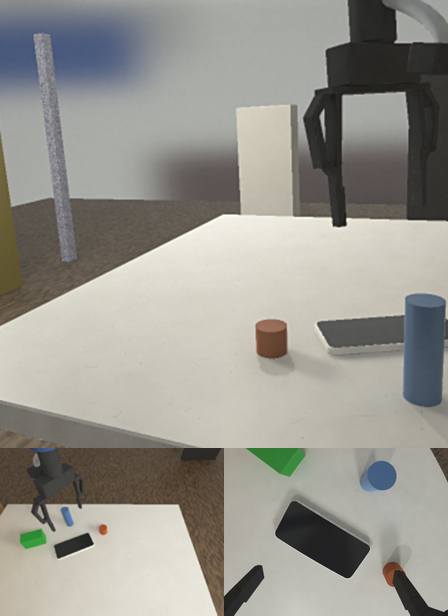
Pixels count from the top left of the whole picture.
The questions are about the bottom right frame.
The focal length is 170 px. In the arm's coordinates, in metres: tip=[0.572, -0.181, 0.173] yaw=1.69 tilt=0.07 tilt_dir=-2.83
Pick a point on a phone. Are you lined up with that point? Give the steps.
Phone: pixel (322, 539)
Going straight down, the gripper lands at: (334, 537)
Offset right in the picture ≈ -0.019 m
Offset up in the picture ≈ -0.004 m
Picture right, in the arm's axes = (cos(yaw), sin(yaw)) = (cos(1.69), sin(1.69)) = (-0.119, 0.993)
Picture up, in the arm's axes = (-sin(yaw), cos(yaw)) = (-0.993, -0.119)
Move = offset right * picture right + offset up * picture up = -0.019 * (-0.119, 0.993) + (-0.004) * (-0.993, -0.119) = (0.006, -0.018) m
New position = tip + move = (0.572, -0.181) + (0.006, -0.018) = (0.578, -0.199) m
Distance to move = sqrt(0.006^2 + (-0.018)^2) = 0.019 m
Lined up (within 0.02 m)? 0.019 < 0.02, so yes
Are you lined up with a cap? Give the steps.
Cap: pixel (390, 572)
Going straight down, the gripper lands at: (334, 537)
Offset right in the picture ≈ 0.084 m
Offset up in the picture ≈ -0.046 m
Picture right, in the arm's axes = (cos(yaw), sin(yaw)) = (cos(1.69), sin(1.69)) = (-0.119, 0.993)
Picture up, in the arm's axes = (-sin(yaw), cos(yaw)) = (-0.993, -0.119)
Move = offset right * picture right + offset up * picture up = 0.084 * (-0.119, 0.993) + (-0.046) * (-0.993, -0.119) = (0.036, 0.089) m
New position = tip + move = (0.572, -0.181) + (0.036, 0.089) = (0.608, -0.092) m
Distance to move = sqrt(0.036^2 + 0.089^2) = 0.096 m
Lined up (within 0.02 m)? 0.096 >= 0.02, so no
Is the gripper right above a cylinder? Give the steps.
Cylinder: pixel (378, 477)
Going straight down, the gripper lands at: (334, 537)
Offset right in the picture ≈ 0.046 m
Offset up in the picture ≈ 0.082 m
Picture right, in the arm's axes = (cos(yaw), sin(yaw)) = (cos(1.69), sin(1.69)) = (-0.119, 0.993)
Picture up, in the arm's axes = (-sin(yaw), cos(yaw)) = (-0.993, -0.119)
Move = offset right * picture right + offset up * picture up = 0.046 * (-0.119, 0.993) + 0.082 * (-0.993, -0.119) = (-0.087, 0.036) m
New position = tip + move = (0.572, -0.181) + (-0.087, 0.036) = (0.485, -0.145) m
Distance to move = sqrt((-0.087)^2 + 0.036^2) = 0.094 m
Lined up (within 0.02 m)? 0.094 >= 0.02, so no
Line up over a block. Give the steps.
Block: pixel (274, 450)
Going straight down, the gripper lands at: (334, 537)
Offset right in the picture ≈ -0.081 m
Offset up in the picture ≈ 0.122 m
Picture right, in the arm's axes = (cos(yaw), sin(yaw)) = (cos(1.69), sin(1.69)) = (-0.119, 0.993)
Picture up, in the arm's axes = (-sin(yaw), cos(yaw)) = (-0.993, -0.119)
Move = offset right * picture right + offset up * picture up = -0.081 * (-0.119, 0.993) + 0.122 * (-0.993, -0.119) = (-0.112, -0.095) m
New position = tip + move = (0.572, -0.181) + (-0.112, -0.095) = (0.460, -0.276) m
Distance to move = sqrt((-0.112)^2 + (-0.095)^2) = 0.147 m
Lined up before moving (within 0.02 m)? 0.147 >= 0.02, so no
